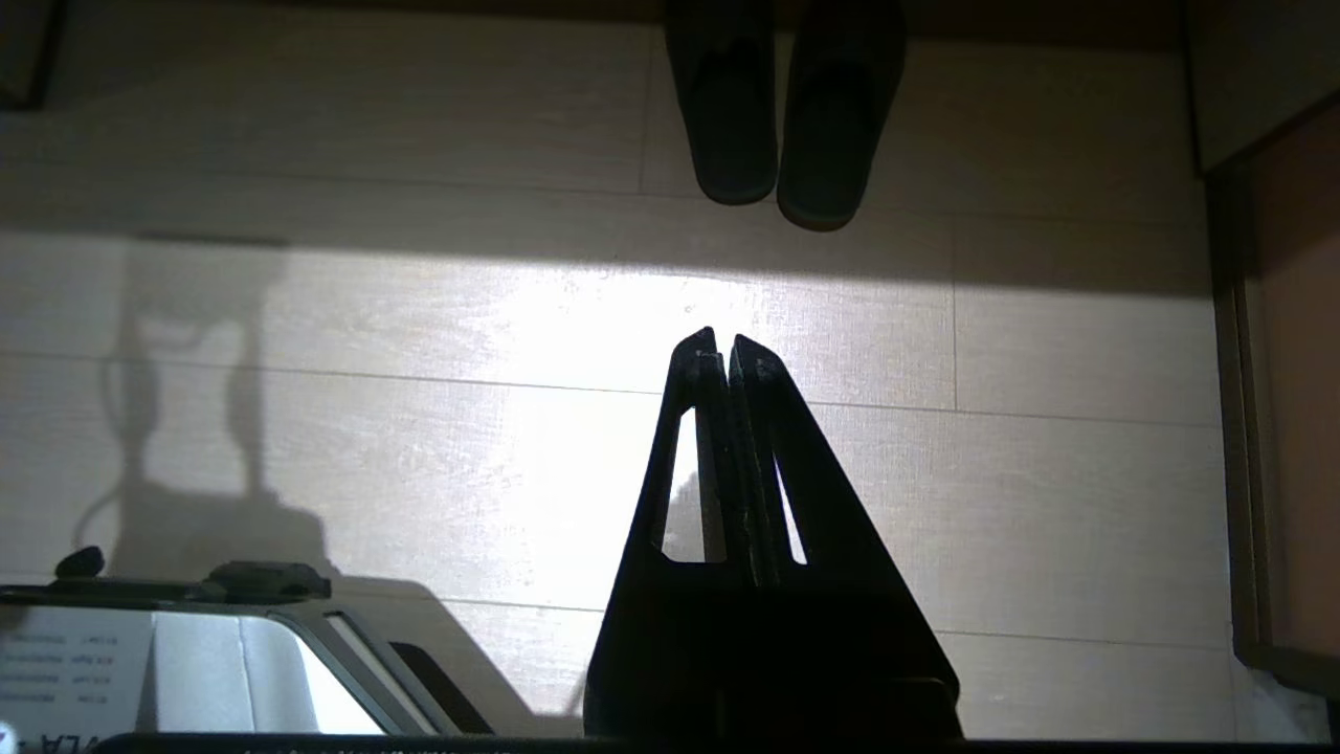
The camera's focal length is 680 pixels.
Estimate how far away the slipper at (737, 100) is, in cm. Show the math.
Physical size ≈ 9.4 cm
Endpoints: (678, 102), (774, 99)
Size in the image = √((774 - 678)² + (102 - 99)²) = 96 px
Depth = focal length × physical size / size in the image = 680 × 9.4 / 96 = 66.6 cm
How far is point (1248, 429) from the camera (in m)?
0.605
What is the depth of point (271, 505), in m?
0.605
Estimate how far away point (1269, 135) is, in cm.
58.6
